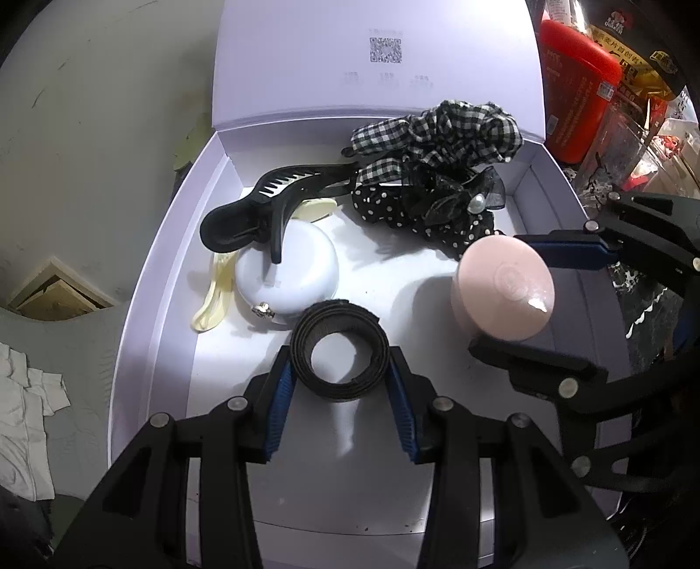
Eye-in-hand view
Prompt: If you stood in front of the camera looking at it, would the pink compact located at 502,285 be on your left?
Response: yes

Prompt: After a quarter turn clockwise, is the pink compact located at 502,285 above or below the coiled black belt located at 329,317?
Response: below

Prompt: Counting pixel rows from the top of the image, which of the lid located at 302,58 or the pink compact located at 502,285 has the lower row index?
Response: the lid

